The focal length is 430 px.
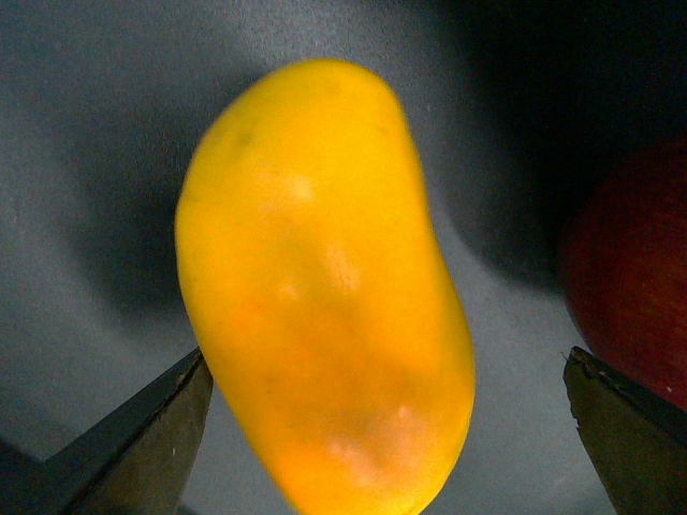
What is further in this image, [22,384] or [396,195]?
[22,384]

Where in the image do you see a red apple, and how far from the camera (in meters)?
(633, 269), 0.095 meters

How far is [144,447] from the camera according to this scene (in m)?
0.074

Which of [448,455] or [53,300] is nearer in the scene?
[448,455]

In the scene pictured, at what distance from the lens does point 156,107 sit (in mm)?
109

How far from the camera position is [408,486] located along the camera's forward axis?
0.088 metres

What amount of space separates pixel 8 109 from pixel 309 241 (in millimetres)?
87

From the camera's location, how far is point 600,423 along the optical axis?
91mm

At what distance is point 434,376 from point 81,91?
0.352ft

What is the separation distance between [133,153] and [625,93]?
148 mm

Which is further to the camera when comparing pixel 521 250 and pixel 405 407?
pixel 521 250

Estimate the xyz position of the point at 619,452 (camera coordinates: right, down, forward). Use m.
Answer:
(0.056, 0.038, 0.085)

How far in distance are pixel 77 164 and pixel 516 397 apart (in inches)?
6.97

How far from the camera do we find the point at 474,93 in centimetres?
12.5

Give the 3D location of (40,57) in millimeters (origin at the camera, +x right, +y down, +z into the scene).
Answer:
(-72, -49, 100)

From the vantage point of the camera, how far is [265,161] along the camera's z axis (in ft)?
0.241

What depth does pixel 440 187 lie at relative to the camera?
0.134 metres

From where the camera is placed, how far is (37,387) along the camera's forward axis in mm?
127
